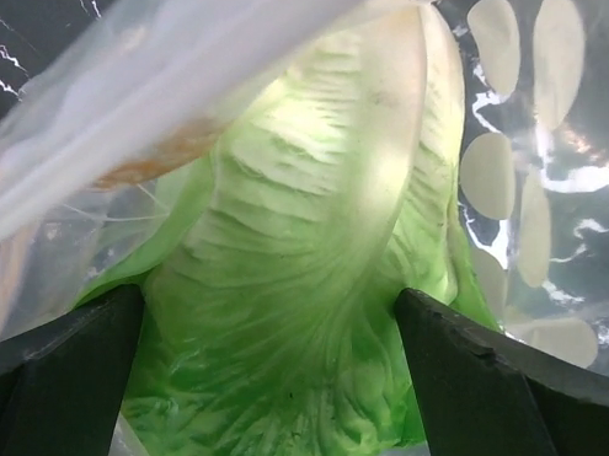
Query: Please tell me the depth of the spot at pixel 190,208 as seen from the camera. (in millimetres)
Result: 138mm
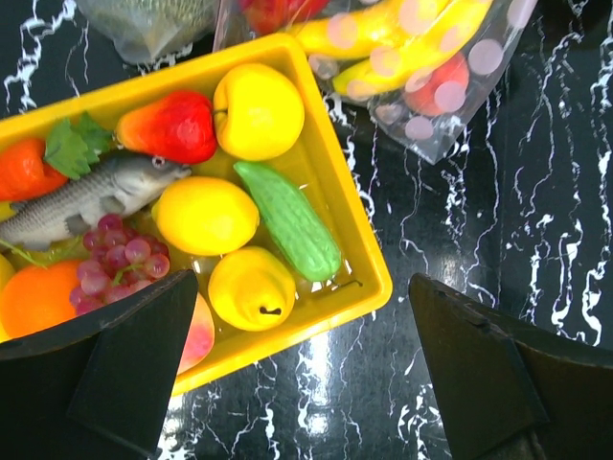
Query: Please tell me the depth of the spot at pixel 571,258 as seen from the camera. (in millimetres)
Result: 419mm
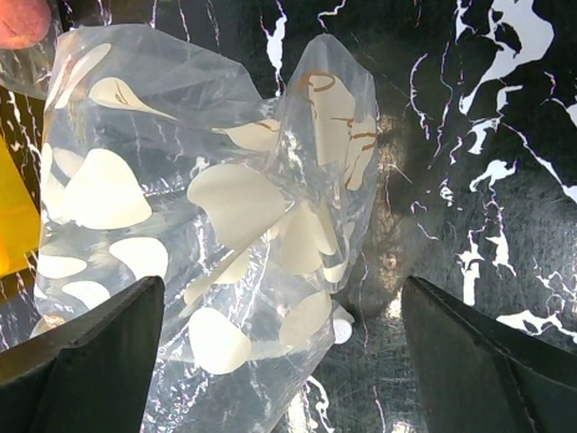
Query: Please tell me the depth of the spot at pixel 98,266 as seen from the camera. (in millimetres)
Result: 179mm
